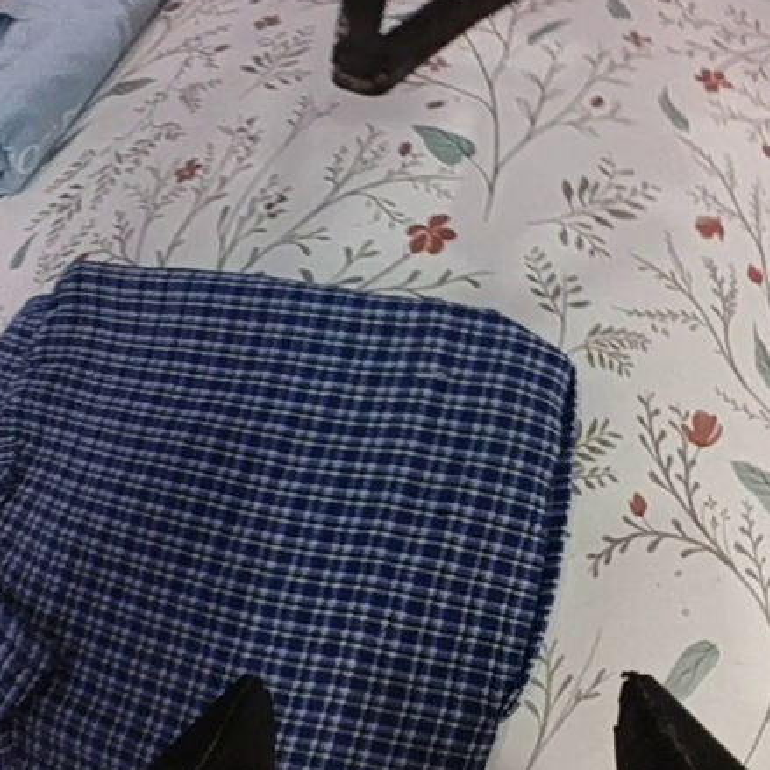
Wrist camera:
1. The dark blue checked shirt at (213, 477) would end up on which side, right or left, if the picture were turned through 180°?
right
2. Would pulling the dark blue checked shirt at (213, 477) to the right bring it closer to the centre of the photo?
yes
